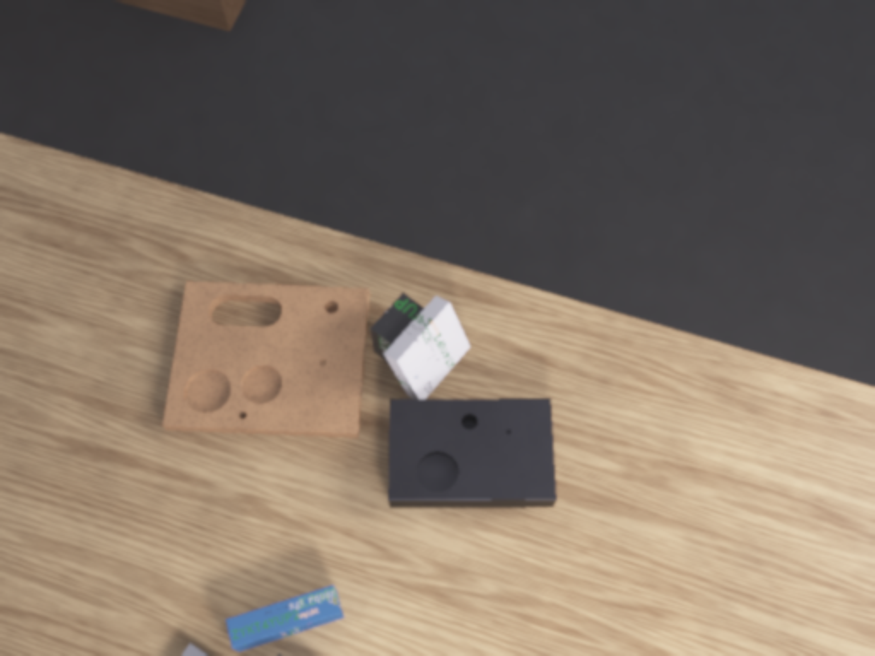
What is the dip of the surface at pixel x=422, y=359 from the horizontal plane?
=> 68 deg
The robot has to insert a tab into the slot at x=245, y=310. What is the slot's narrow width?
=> 1.4 in
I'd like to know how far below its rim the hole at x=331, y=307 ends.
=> 0.5 in
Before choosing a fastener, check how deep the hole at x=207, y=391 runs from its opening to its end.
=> 0.3 in
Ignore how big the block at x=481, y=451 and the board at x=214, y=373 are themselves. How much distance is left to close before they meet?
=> 1.2 in
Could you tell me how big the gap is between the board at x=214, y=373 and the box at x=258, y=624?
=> 5.9 in
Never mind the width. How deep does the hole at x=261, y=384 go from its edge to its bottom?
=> 0.3 in
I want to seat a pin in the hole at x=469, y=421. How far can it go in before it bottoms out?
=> 0.8 in
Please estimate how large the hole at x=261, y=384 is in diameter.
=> 1.6 in
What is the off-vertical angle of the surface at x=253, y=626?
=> 90 deg
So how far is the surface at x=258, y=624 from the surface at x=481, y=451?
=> 10.1 in
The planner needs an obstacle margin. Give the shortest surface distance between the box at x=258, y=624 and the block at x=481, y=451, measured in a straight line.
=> 3.6 in
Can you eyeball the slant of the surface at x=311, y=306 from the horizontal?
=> 0 deg
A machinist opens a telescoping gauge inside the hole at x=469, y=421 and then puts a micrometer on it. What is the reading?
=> 0.6 in
